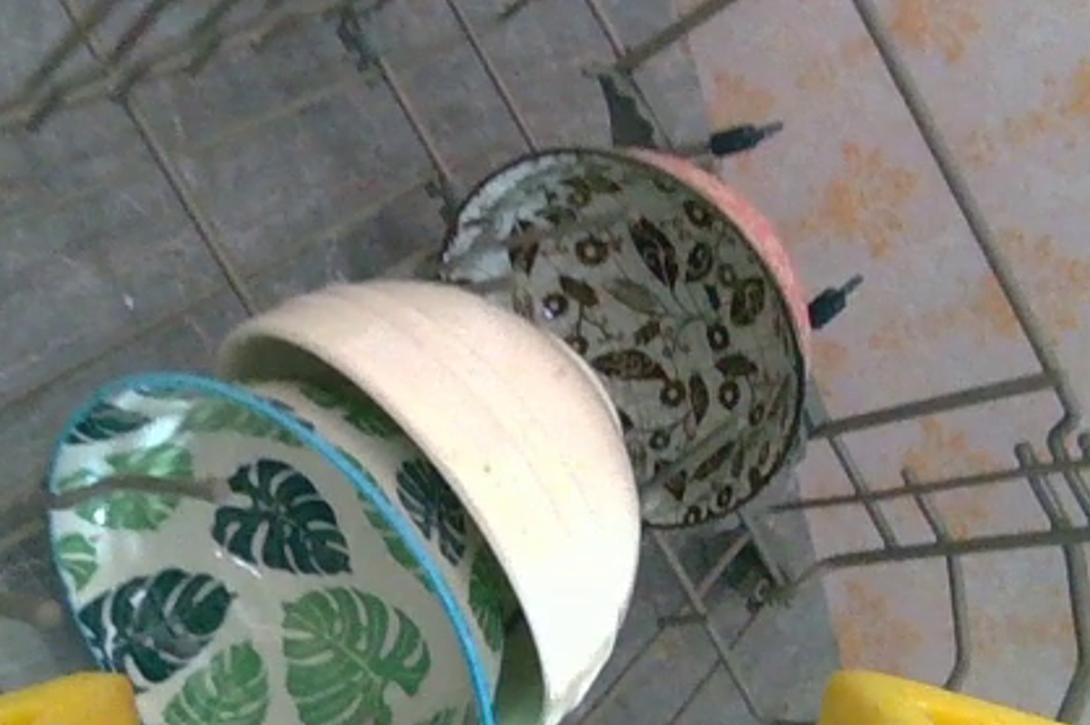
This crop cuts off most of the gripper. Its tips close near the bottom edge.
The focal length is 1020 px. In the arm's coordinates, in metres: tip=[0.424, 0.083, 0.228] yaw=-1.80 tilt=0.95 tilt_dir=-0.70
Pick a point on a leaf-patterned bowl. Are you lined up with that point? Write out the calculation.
Leaf-patterned bowl: at (290, 606)
Spot straight below the gripper: (35, 716)
Offset right in the image ≈ 0.055 m
Offset up in the image ≈ 0.028 m
Image right, in the arm's axes = (cos(yaw), sin(yaw)) = (cos(-1.80), sin(-1.80)) = (-0.227, -0.974)
Image up, in the arm's axes = (-sin(yaw), cos(yaw)) = (0.974, -0.227)
Move = offset right × image right + offset up × image up = 0.055 × (-0.227, -0.974) + 0.028 × (0.974, -0.227) = (0.015, -0.060) m
Goal = tip + move = (0.424, 0.083) + (0.015, -0.060) = (0.439, 0.023) m
Distance to move = √(0.015² + (-0.060)²) = 0.062 m
Lined up (within 0.02 m)? 0.062 ≥ 0.02, so no
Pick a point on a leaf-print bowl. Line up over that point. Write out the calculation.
Leaf-print bowl: at (627, 254)
Spot straight below the gripper: (35, 716)
Offset right in the image ≈ 0.147 m
Offset up in the image ≈ 0.141 m
Image right, in the arm's axes = (cos(yaw), sin(yaw)) = (cos(-1.80), sin(-1.80)) = (-0.227, -0.974)
Image up, in the arm's axes = (-sin(yaw), cos(yaw)) = (0.974, -0.227)
Move = offset right × image right + offset up × image up = 0.147 × (-0.227, -0.974) + 0.141 × (0.974, -0.227) = (0.104, -0.175) m
Goal = tip + move = (0.424, 0.083) + (0.104, -0.175) = (0.528, -0.092) m
Distance to move = √(0.104² + (-0.175)²) = 0.204 m
Lined up before the move (within 0.02 m)? 0.204 ≥ 0.02, so no
